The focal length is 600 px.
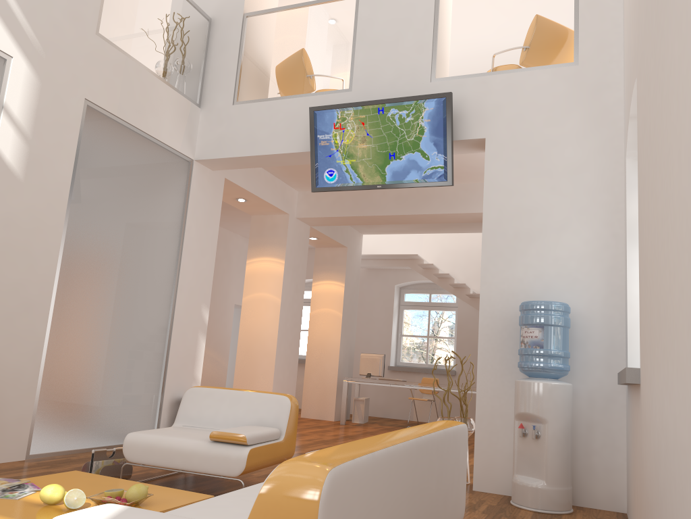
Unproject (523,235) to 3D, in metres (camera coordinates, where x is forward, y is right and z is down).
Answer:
(5.04, 1.50, -0.20)

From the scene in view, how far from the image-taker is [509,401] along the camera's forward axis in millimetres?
4829

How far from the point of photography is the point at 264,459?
394 cm

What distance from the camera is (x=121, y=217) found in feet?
18.3

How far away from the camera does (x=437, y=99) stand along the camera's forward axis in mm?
5308

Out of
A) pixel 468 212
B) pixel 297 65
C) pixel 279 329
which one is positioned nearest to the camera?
pixel 297 65

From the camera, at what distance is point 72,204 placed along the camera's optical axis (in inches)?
199

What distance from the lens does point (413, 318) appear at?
46.1ft

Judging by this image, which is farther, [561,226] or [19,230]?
[561,226]

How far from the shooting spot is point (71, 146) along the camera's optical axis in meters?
5.02

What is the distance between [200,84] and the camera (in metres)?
6.68

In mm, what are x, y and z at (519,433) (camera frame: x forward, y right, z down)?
(4437, 1288, 1288)

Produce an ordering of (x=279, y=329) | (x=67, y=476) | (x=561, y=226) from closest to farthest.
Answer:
(x=67, y=476), (x=561, y=226), (x=279, y=329)

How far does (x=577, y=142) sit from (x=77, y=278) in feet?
14.4

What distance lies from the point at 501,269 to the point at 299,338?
4.45 metres

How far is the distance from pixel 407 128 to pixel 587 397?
2727mm

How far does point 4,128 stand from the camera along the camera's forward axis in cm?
445

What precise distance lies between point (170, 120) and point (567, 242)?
4.06 m

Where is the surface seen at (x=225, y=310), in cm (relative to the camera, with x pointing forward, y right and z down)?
(1174, -236, 100)

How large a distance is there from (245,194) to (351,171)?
2502 mm

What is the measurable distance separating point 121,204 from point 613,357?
14.6 ft

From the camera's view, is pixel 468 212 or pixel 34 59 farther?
pixel 468 212
